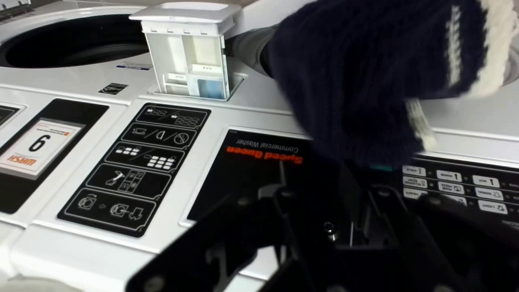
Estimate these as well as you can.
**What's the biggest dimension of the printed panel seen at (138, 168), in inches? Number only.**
7.7

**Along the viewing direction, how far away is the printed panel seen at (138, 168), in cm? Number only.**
36.5

